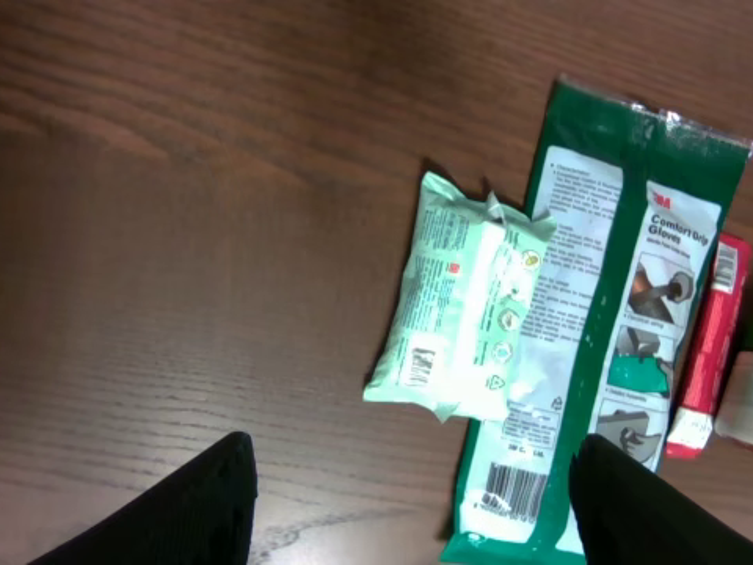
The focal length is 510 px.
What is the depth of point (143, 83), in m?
0.27
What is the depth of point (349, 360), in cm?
29.6
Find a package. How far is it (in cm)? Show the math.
Pixel: (474, 266)
Endpoints: (433, 412), (492, 197)
Apparent span = √((492 − 433)² + (412 − 197)²) = 223 px
True span ≈ 12.6 cm
Distance from the camera = focal length × true span / apparent span = 510 × 12.6 / 223 = 28.8 cm
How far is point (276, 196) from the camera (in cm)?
28.3
